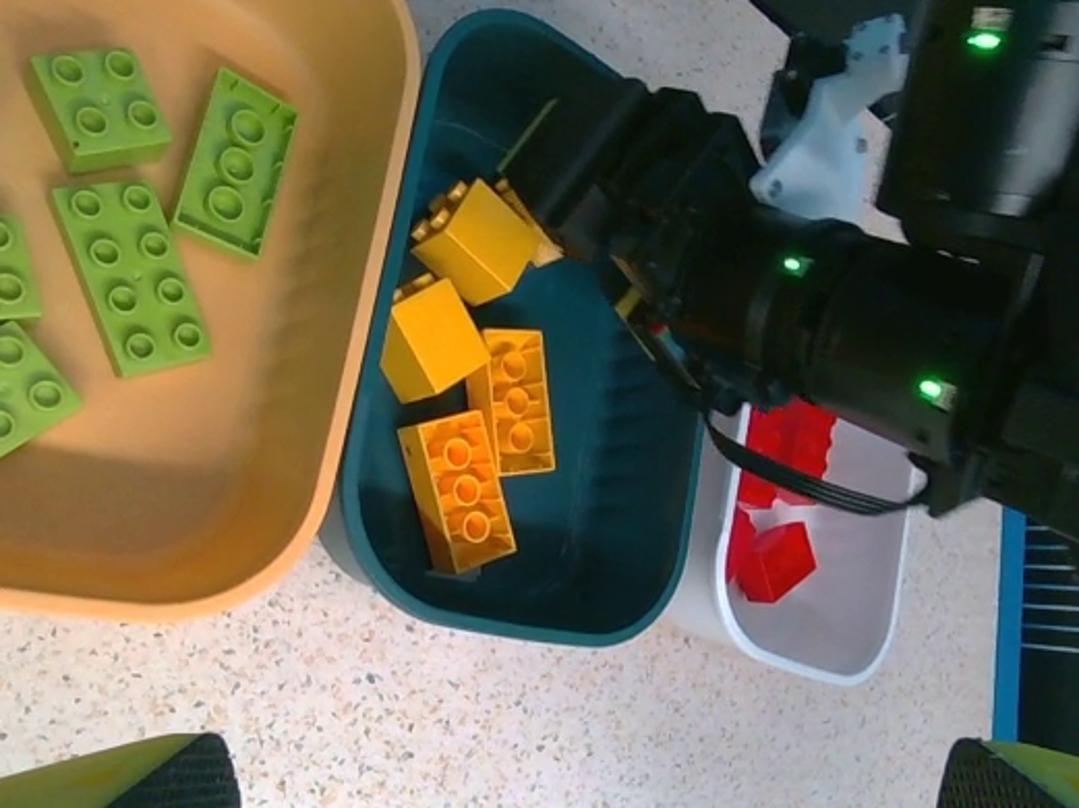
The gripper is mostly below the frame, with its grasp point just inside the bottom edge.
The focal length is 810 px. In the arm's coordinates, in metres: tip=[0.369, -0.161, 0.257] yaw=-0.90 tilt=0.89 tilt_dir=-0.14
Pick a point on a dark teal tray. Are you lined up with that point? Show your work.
Dark teal tray: pixel (601, 525)
Where the gripper would land if lowered straight down: (124, 634)
Offset right in the image ≈ 0.203 m
Offset up in the image ≈ 0.043 m
Image right, in the arm's axes = (cos(yaw), sin(yaw)) = (cos(-0.90), sin(-0.90)) = (0.622, -0.783)
Image up, in the arm's axes = (-sin(yaw), cos(yaw)) = (0.783, 0.622)
Move = offset right × image right + offset up × image up = 0.203 × (0.622, -0.783) + 0.043 × (0.783, 0.622) = (0.160, -0.132) m
Target = tip + move = (0.369, -0.161) + (0.160, -0.132) = (0.529, -0.293) m
Length of the move = √(0.160² + (-0.132)²) = 0.207 m
Lined up (within 0.02 m)? 0.207 ≥ 0.02, so no
